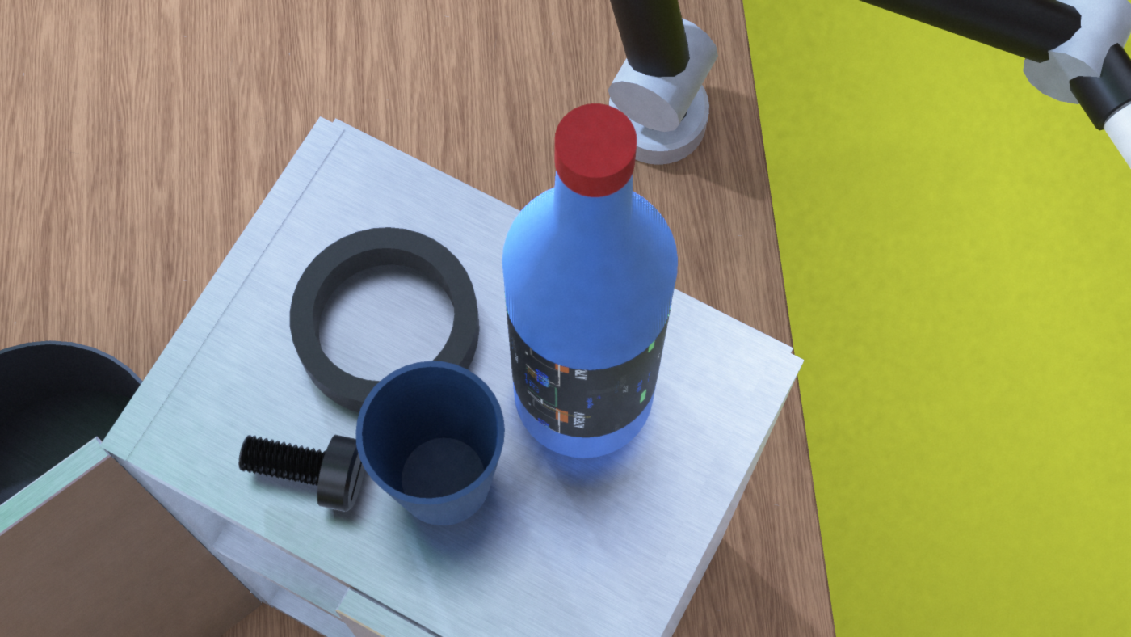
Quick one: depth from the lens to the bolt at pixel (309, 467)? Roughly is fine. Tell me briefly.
Approximately 0.81 m.

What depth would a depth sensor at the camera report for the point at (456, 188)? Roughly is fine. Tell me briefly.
Around 0.89 m.

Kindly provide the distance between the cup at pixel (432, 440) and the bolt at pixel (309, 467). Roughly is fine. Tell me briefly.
It comes to 0.07 m.

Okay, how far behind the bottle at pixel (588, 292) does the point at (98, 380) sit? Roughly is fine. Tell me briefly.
Around 0.66 m deeper.

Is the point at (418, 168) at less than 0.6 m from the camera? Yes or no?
no

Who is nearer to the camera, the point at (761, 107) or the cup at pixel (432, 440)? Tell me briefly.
The cup at pixel (432, 440) is nearer the lens.

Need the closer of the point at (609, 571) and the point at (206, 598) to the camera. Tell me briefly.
It's the point at (609, 571).

